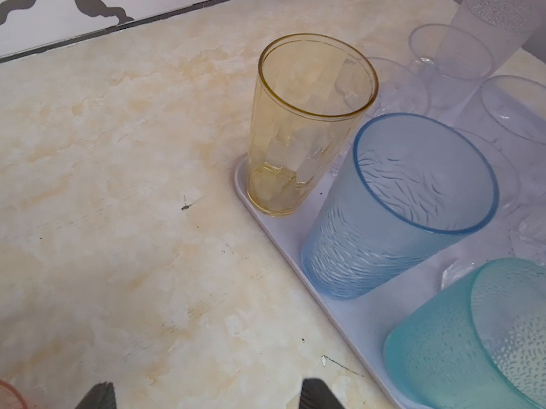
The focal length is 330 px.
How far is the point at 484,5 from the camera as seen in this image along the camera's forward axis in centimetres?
42.8

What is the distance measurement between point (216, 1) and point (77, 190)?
40.0 cm

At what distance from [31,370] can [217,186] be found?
0.746 ft

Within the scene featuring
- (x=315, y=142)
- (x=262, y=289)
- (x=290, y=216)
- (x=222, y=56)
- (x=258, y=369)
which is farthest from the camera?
(x=222, y=56)

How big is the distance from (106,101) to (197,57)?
13.9 centimetres

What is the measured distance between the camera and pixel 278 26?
0.516 m

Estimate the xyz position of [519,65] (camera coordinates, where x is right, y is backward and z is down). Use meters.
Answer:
(0.343, -0.563, -0.186)

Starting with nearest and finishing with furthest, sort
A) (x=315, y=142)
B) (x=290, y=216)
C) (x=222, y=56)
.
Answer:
(x=315, y=142) → (x=290, y=216) → (x=222, y=56)

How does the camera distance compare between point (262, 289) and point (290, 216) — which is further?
point (290, 216)

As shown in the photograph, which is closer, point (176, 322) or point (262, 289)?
point (176, 322)

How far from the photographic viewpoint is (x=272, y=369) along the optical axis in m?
0.274

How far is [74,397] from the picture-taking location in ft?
0.743

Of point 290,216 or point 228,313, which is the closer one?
point 228,313

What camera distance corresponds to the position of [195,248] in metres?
0.310

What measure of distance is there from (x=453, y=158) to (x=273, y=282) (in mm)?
162

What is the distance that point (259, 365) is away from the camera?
0.273 meters

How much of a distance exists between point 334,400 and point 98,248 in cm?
26.9

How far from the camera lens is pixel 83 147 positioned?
33.7 cm

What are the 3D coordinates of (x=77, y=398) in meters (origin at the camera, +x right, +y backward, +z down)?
(-0.148, -0.227, 0.139)

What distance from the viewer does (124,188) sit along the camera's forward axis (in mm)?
325

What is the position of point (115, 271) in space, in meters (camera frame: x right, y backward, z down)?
(-0.144, -0.281, 0.057)

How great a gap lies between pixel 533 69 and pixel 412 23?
174 mm

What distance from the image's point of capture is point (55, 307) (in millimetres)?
253
